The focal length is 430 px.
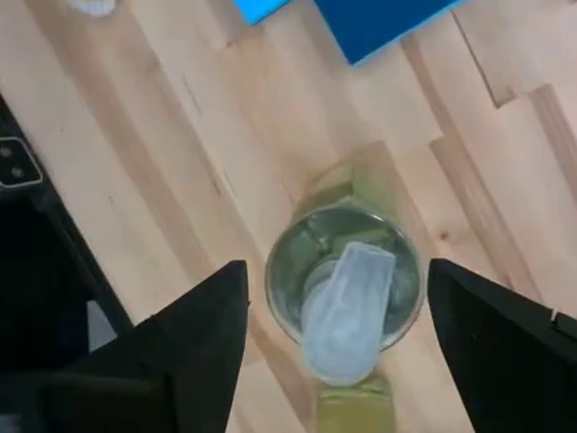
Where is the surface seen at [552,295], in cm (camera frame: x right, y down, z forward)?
(21.6, 6.4, 34.4)

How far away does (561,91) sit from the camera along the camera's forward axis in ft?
1.044

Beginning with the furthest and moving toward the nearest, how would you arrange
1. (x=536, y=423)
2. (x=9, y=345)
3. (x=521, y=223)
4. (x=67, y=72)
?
(x=9, y=345)
(x=67, y=72)
(x=521, y=223)
(x=536, y=423)

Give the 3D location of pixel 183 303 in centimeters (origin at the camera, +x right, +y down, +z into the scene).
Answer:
(-2.0, 1.6, 8.2)

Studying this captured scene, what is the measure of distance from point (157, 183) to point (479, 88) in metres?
0.274

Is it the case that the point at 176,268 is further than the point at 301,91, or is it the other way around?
the point at 176,268

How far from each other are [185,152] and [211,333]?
31.3 centimetres

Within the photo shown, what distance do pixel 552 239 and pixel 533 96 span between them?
0.114 m

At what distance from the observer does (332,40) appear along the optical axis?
33.7cm

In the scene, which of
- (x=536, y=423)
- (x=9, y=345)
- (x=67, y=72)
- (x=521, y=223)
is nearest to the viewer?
(x=536, y=423)

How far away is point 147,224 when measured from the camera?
1.270ft

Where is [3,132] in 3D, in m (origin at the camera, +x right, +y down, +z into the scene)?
(-0.237, -0.070, 0.367)

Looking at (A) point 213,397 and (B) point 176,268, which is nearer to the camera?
(A) point 213,397

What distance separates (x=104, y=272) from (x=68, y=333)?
1.529 ft

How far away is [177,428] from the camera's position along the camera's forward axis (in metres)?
0.064

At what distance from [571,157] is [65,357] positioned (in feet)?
2.660

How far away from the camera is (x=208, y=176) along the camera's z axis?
0.371m

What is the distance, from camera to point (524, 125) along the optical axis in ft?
1.071

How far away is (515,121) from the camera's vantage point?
0.327 m

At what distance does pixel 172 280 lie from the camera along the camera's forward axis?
39.3 centimetres

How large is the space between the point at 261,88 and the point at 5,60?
226 millimetres

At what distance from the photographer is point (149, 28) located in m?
0.357

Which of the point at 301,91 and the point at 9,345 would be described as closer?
the point at 301,91
